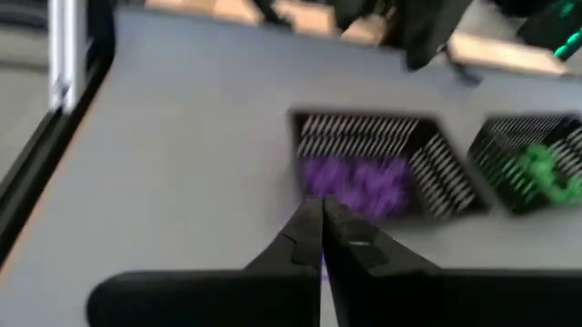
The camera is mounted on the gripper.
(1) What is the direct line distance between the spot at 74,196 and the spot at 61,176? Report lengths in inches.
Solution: 0.9 inches
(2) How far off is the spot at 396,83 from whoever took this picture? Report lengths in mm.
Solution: 404 millimetres
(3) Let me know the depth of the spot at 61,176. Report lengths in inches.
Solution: 9.3 inches
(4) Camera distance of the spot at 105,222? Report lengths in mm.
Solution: 223 millimetres
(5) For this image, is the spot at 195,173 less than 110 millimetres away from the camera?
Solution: no
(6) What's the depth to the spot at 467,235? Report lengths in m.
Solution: 0.283 metres
